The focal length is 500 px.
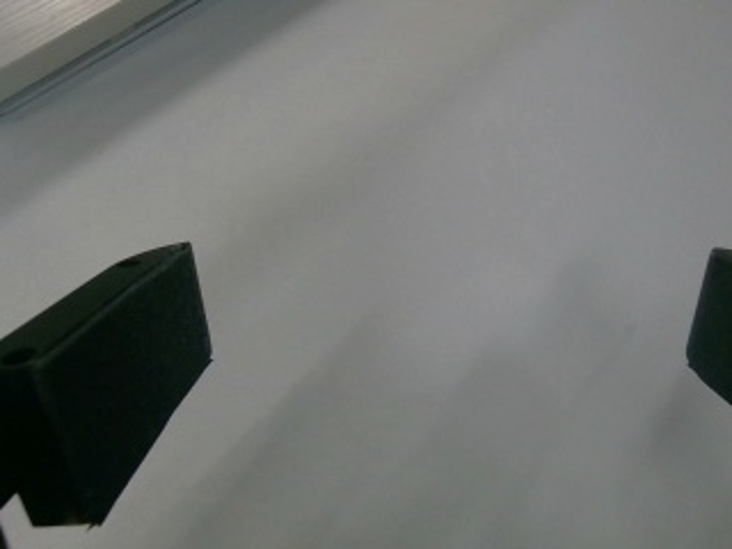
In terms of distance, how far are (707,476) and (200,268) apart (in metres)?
0.14

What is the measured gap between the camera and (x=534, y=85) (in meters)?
0.17

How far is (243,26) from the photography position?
0.20 meters

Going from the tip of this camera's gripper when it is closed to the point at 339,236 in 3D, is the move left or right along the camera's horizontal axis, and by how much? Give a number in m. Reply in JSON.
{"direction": "left", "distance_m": 0.028}

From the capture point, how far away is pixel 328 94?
0.587 ft

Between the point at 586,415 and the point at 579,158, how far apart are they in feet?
0.27

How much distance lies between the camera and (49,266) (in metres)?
0.16

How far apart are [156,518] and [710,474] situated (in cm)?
13.0

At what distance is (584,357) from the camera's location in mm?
125

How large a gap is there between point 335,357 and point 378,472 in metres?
0.03

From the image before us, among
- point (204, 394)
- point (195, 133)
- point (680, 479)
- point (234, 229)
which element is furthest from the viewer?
point (195, 133)

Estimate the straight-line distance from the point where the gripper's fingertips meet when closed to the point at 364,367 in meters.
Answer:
0.04

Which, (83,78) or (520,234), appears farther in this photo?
(83,78)

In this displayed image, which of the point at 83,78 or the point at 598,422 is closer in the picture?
the point at 598,422

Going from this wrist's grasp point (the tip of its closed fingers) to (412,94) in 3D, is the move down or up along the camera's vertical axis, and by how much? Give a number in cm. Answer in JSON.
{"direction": "up", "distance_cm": 6.6}

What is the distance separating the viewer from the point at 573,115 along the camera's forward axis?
0.16 metres

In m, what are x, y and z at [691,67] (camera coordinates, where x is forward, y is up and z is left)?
(0.168, 0.075, -0.118)

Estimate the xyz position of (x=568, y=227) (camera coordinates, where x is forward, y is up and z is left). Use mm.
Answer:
(143, 14, -61)

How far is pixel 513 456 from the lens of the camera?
116mm

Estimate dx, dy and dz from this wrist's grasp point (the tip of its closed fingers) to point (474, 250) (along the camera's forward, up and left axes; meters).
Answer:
(0.033, 0.009, -0.011)

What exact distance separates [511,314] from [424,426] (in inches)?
1.51

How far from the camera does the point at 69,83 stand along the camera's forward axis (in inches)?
7.68

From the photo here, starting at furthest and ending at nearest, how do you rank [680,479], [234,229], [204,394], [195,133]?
[195,133]
[234,229]
[204,394]
[680,479]

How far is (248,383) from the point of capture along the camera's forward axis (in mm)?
133

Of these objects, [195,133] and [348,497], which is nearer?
[348,497]

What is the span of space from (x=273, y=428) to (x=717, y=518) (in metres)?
0.11

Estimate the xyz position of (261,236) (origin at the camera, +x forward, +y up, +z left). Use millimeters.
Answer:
(154, 11, 31)
